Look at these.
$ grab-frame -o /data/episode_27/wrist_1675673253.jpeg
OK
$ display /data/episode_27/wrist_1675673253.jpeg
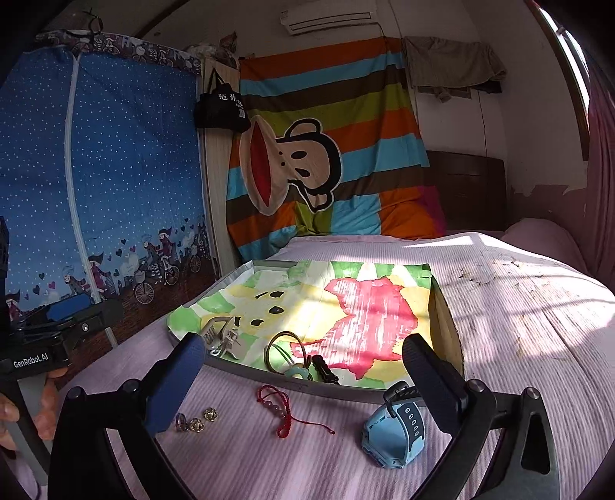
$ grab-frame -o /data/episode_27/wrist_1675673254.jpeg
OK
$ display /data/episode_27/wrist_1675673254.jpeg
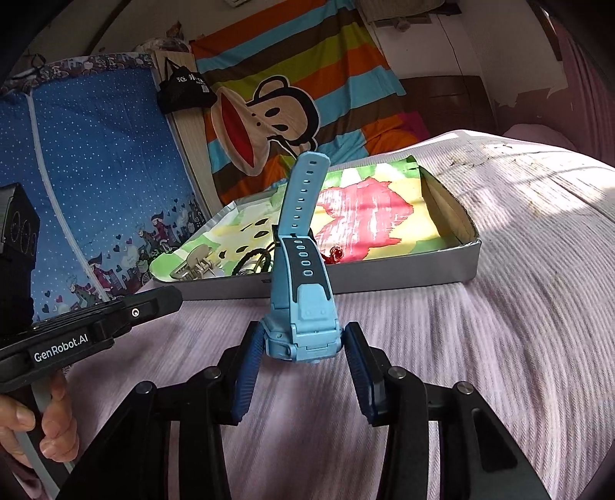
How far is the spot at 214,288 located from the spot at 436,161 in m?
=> 0.401 metres
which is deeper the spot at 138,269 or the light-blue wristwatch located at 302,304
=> the spot at 138,269
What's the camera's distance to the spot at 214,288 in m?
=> 0.218 metres
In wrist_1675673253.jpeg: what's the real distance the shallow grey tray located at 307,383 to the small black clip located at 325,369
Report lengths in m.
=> 0.045 metres
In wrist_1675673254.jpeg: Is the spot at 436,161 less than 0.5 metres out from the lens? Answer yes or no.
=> yes
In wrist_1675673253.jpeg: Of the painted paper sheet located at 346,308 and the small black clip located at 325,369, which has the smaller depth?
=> the small black clip
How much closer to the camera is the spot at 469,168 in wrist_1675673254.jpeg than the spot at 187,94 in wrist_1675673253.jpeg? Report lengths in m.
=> 0.637 metres
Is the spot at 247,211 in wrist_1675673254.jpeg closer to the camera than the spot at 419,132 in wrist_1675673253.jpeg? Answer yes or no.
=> yes
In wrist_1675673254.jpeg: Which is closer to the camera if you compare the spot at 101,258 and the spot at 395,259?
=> the spot at 395,259
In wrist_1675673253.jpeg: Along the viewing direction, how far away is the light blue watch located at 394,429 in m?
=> 0.158 metres
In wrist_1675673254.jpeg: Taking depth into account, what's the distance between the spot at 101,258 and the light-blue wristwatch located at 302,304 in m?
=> 0.897 metres
